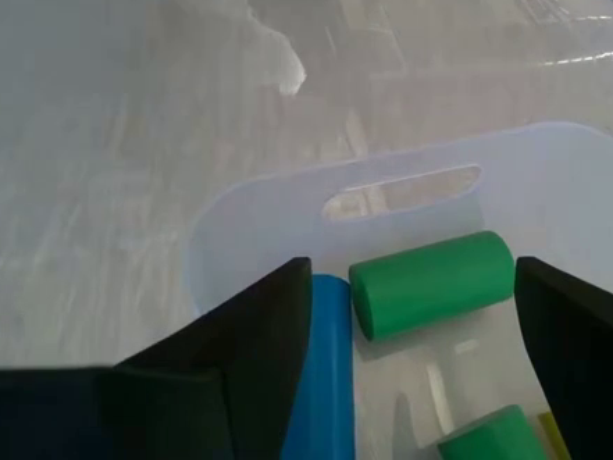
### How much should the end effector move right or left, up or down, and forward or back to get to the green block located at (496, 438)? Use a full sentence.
Move 3.0 cm to the right, 6.3 cm down and 1.3 cm forward.

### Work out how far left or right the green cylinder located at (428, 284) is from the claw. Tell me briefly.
Best guess: 1.2 cm to the right.

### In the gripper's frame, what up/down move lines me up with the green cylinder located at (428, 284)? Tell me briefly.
You'd move 2.9 cm down.

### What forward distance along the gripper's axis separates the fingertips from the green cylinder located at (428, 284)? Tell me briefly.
Approx. 5.1 cm.

